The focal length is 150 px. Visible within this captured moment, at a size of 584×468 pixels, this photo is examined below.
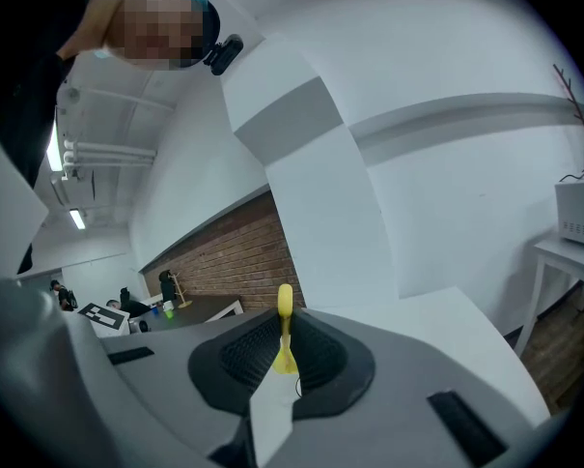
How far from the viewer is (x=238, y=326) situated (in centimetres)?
7.3

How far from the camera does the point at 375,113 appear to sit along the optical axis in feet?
1.403

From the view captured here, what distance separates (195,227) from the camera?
1.067 metres

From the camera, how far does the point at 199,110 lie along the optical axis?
909mm

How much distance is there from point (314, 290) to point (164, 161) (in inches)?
80.11

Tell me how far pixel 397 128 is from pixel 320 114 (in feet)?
1.276

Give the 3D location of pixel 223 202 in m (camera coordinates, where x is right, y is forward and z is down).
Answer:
(-0.443, 0.875, -0.205)

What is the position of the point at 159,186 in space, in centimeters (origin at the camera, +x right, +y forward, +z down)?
(-163.1, 136.8, -60.3)

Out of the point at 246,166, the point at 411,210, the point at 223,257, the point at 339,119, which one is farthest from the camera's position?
the point at 223,257

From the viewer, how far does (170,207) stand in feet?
4.118

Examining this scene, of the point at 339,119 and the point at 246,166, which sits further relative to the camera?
the point at 246,166

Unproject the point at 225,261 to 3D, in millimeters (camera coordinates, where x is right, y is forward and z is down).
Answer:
(-567, 1156, 235)

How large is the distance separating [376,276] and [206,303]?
1.364 meters

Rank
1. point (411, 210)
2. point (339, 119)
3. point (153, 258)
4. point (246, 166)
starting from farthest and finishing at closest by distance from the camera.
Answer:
point (153, 258) > point (246, 166) > point (411, 210) > point (339, 119)

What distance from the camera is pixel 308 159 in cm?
55.1

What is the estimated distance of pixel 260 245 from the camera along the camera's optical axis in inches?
37.99

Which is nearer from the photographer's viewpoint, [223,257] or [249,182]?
[249,182]

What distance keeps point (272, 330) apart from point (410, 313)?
535mm

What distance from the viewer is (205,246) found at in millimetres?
1259

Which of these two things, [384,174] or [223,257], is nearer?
[384,174]

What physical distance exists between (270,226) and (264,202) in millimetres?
158

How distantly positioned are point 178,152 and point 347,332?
5.806 ft

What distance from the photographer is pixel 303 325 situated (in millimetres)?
84
